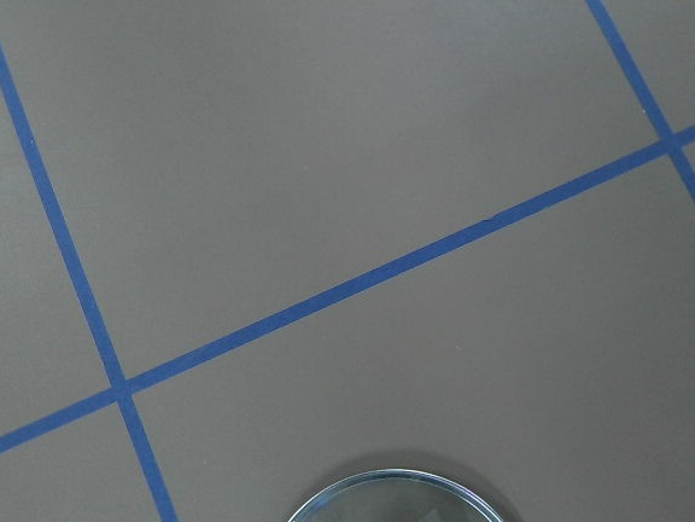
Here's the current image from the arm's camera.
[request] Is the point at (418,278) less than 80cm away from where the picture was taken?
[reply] yep
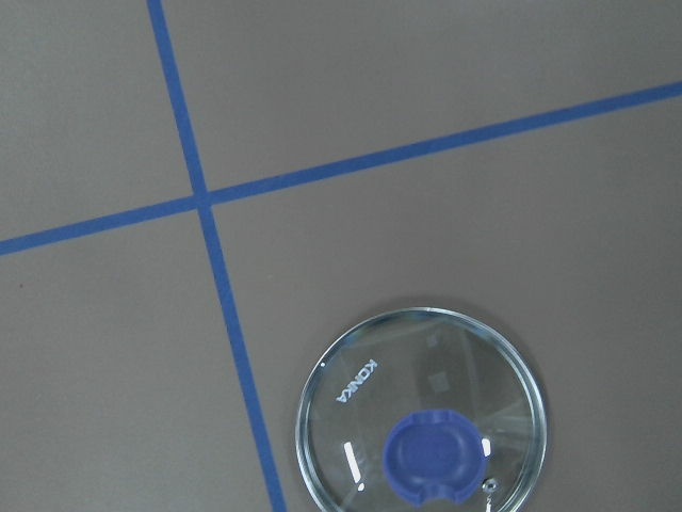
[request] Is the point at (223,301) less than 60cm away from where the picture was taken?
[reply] yep
